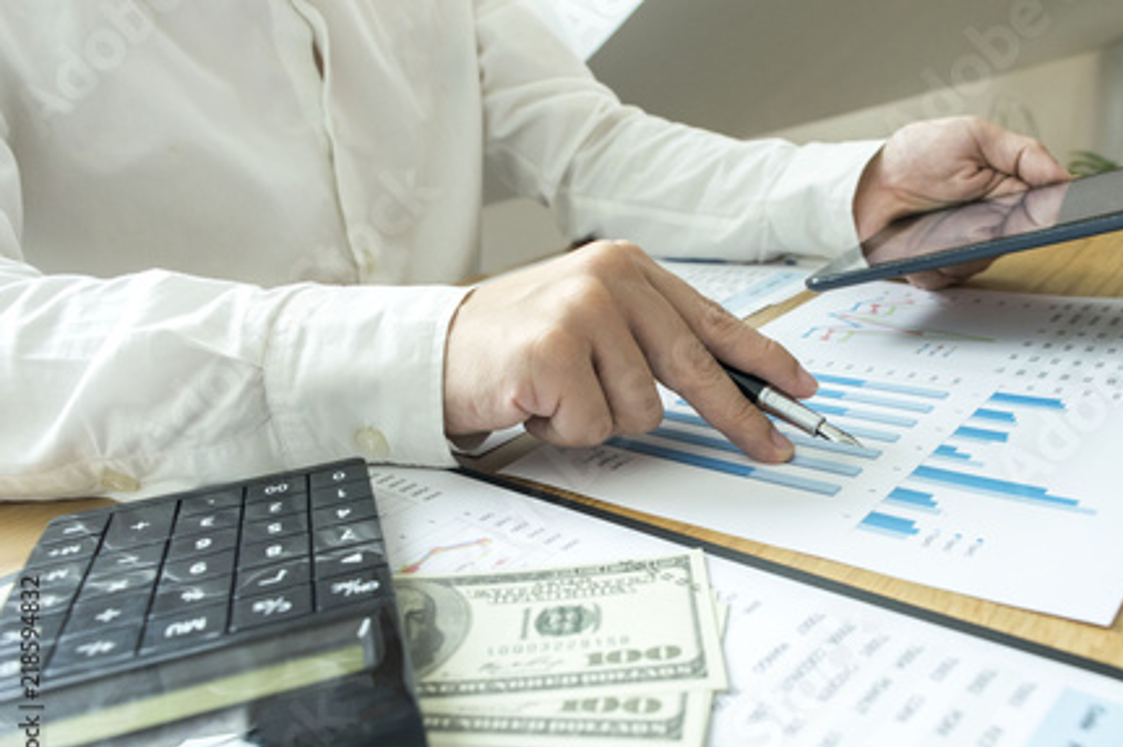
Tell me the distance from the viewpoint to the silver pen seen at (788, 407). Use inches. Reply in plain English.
Measured from the camera, the silver pen seen at (788, 407) is 20.1 in away.
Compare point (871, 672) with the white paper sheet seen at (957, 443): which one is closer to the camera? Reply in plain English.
Between the white paper sheet seen at (957, 443) and point (871, 672), the nearer to the camera turns out to be point (871, 672).
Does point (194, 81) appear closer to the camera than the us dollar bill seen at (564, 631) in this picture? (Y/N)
N
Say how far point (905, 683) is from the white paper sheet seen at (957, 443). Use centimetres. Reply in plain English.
The actual distance between point (905, 683) and the white paper sheet seen at (957, 443) is close to 16.4 cm.
